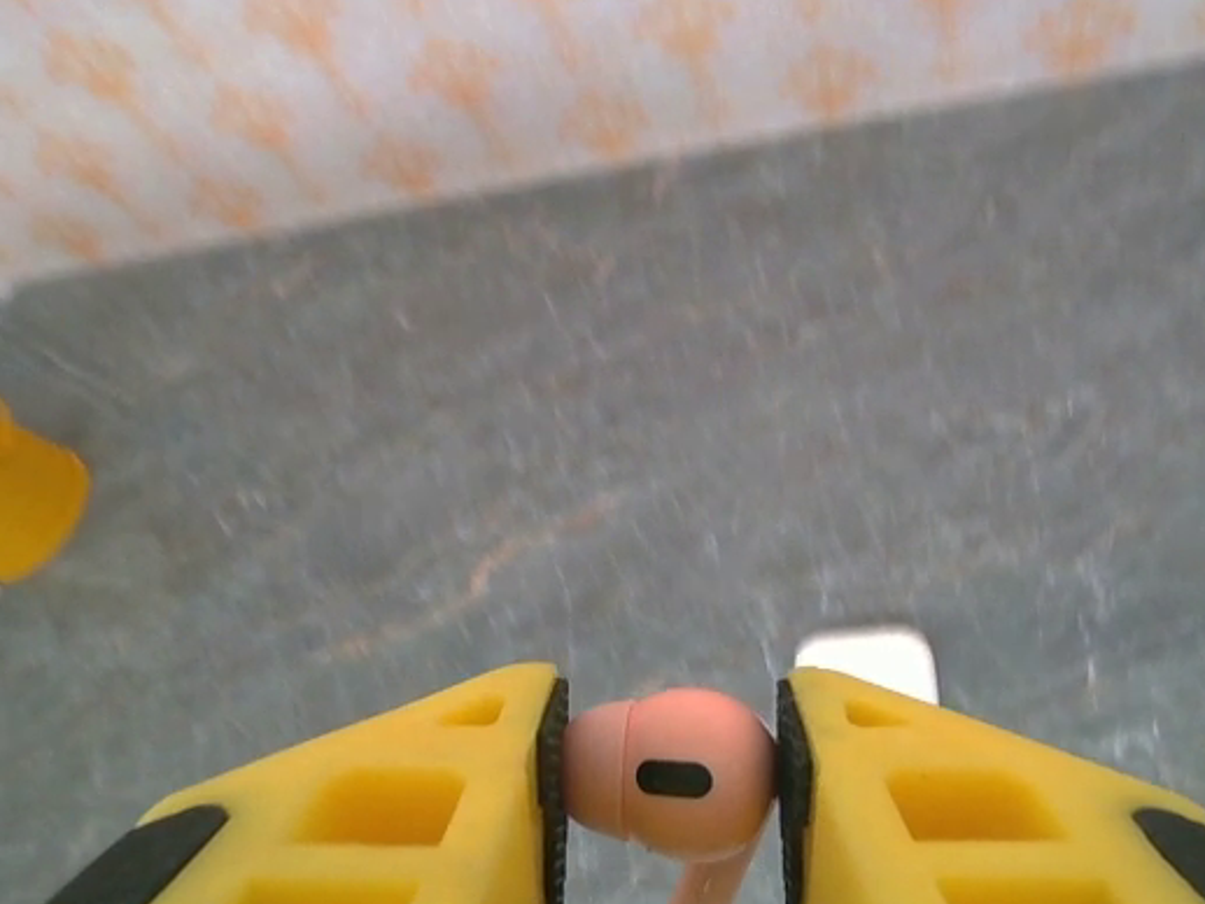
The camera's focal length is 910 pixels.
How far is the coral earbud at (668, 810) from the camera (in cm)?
8.6
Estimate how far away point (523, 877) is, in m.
0.071
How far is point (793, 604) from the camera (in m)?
0.429
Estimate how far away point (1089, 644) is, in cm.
38.6
